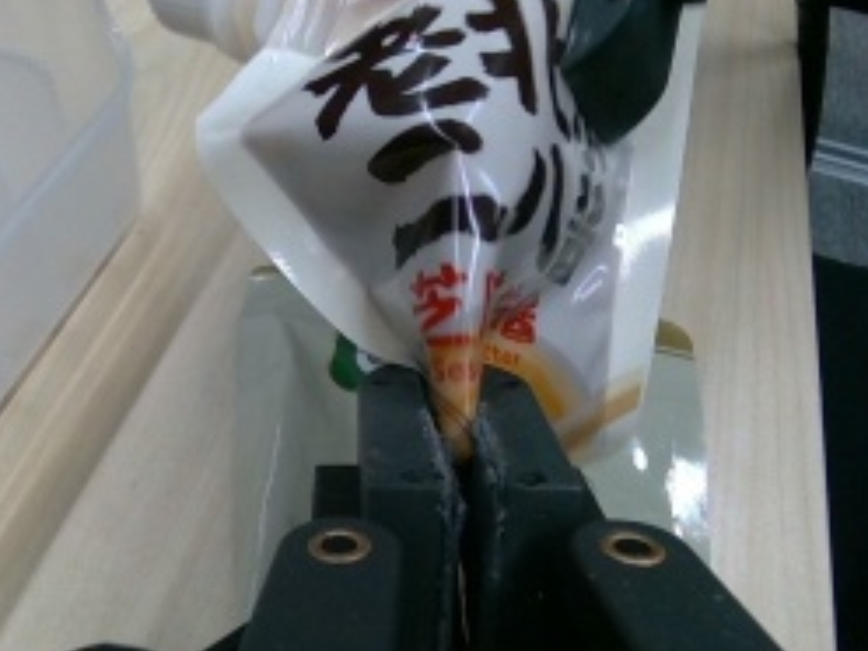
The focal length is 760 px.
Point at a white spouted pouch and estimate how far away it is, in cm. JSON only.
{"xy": [418, 180], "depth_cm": 9.0}
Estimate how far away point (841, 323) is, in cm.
31.7
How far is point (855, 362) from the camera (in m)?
0.308
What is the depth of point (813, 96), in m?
0.307
